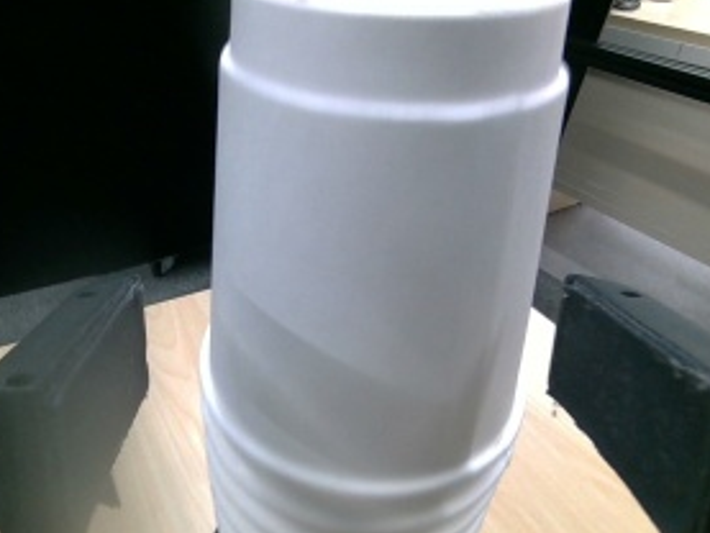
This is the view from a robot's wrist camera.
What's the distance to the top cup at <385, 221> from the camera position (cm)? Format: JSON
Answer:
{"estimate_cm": 9.4}
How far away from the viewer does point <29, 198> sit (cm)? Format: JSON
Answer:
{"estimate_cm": 113.9}
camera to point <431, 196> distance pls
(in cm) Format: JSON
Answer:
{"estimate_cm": 9.3}
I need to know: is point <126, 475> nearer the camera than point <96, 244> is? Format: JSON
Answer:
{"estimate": true}
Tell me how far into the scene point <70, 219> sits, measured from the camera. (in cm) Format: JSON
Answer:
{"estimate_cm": 120.5}
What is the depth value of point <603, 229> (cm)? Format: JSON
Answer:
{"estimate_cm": 195.4}
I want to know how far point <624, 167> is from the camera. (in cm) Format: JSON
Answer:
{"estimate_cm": 150.3}
